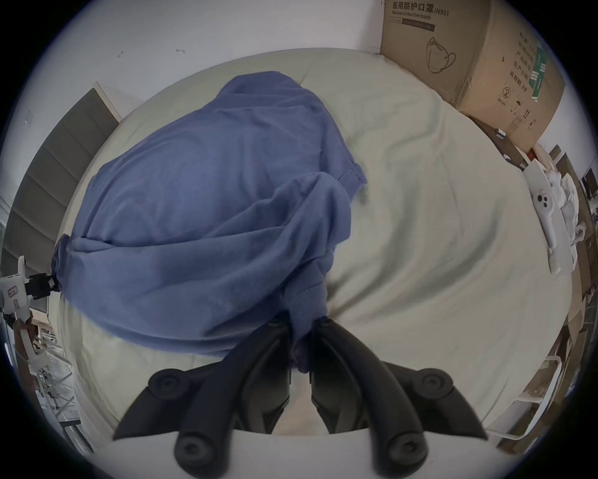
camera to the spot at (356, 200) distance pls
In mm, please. 147 millimeters
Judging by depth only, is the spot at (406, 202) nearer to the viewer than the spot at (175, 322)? Nope
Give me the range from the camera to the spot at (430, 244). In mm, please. 128 millimeters
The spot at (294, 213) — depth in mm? 140 millimeters
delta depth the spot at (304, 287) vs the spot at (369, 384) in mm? 73 millimeters
